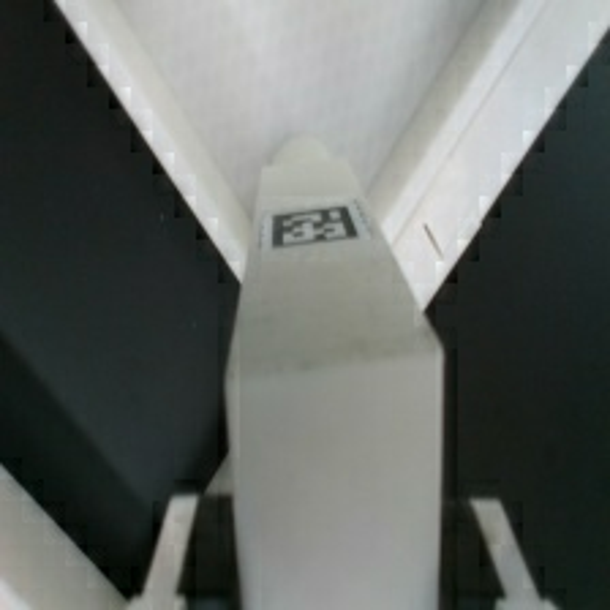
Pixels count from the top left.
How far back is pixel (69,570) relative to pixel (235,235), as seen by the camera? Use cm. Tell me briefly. 4.4 cm behind.
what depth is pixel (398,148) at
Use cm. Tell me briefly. Somewhere near 18.0 cm.
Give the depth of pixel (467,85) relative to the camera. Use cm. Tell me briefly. Its depth is about 15.7 cm.
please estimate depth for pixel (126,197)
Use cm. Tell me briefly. Approximately 18.3 cm.
